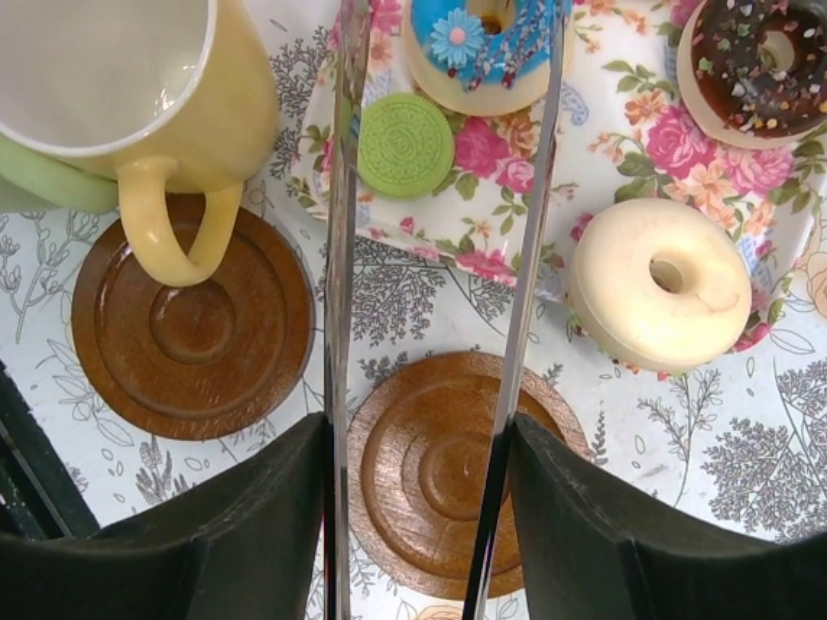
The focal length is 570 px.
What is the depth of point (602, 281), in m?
0.205
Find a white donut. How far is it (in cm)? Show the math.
Location: (661, 292)
Opposite edges: (573, 256), (748, 315)
Apparent size = √((748 − 573)² + (315 − 256)²) = 185 px
Actual size ≈ 6.7 cm
Depth = focal length × actual size / apparent size = 570 × 6.7 / 185 = 20.6 cm
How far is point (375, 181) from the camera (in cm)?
24.4
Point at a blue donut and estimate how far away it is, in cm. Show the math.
Location: (485, 58)
Opposite edges: (420, 45), (548, 45)
Apparent size = 548 − 420 = 128 px
Actual size ≈ 4.9 cm
Depth = focal length × actual size / apparent size = 570 × 4.9 / 128 = 21.8 cm
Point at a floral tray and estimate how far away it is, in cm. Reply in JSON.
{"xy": [629, 140], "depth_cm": 24.4}
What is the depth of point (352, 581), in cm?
26.3
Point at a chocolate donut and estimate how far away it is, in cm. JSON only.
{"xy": [764, 100], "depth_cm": 21.4}
